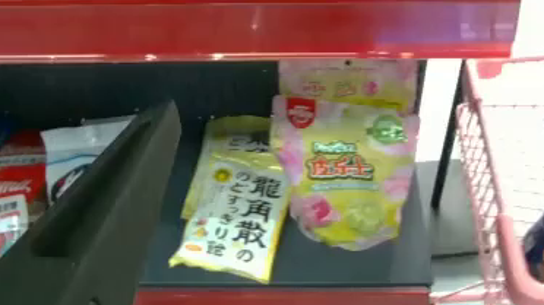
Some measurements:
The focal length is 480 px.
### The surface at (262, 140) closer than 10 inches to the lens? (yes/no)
no

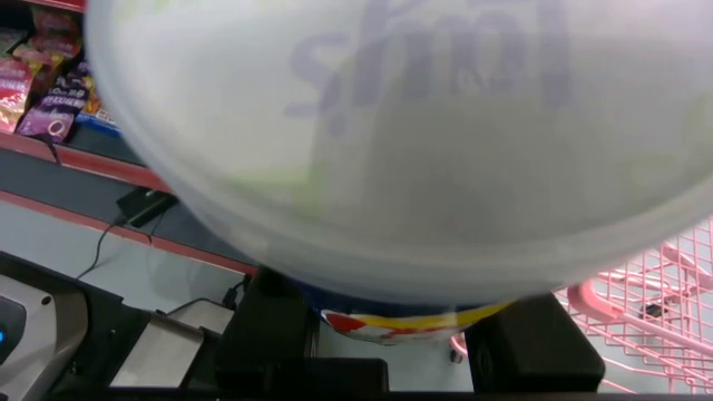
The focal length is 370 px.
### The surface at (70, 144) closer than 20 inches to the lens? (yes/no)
no

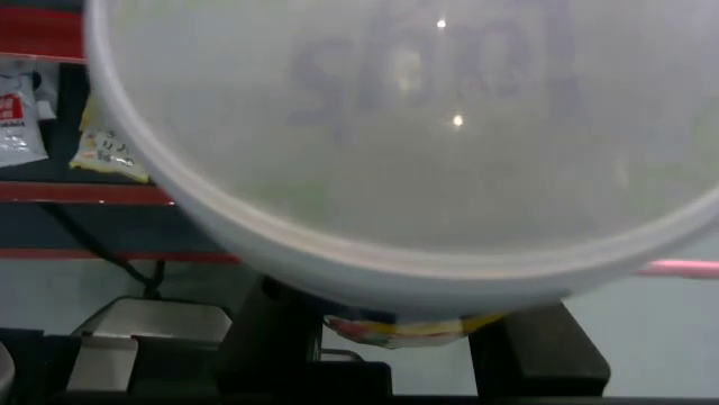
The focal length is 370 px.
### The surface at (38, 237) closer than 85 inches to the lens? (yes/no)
yes

